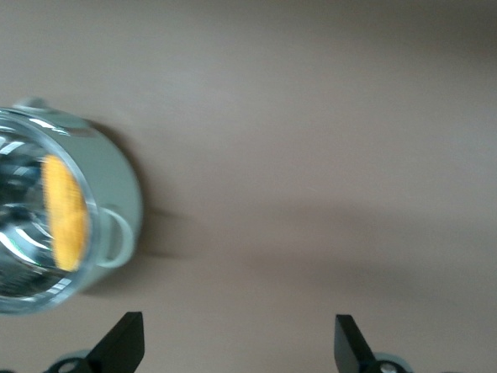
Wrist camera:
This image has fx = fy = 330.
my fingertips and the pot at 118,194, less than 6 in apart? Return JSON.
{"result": false}

